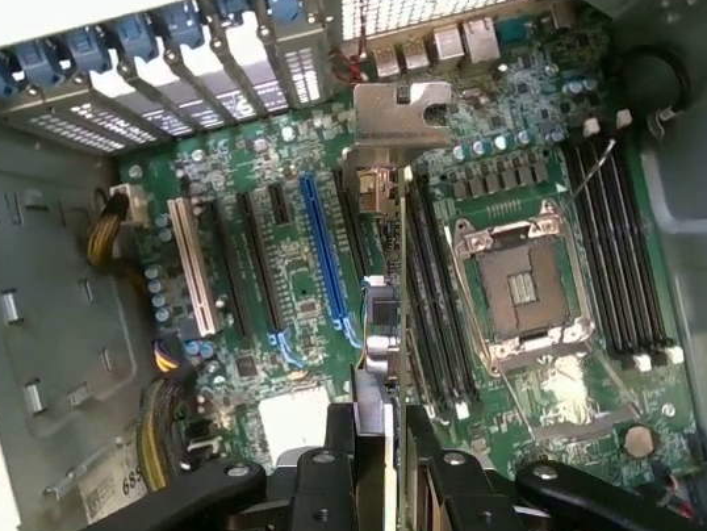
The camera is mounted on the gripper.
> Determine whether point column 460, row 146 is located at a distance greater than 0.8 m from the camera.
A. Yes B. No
B
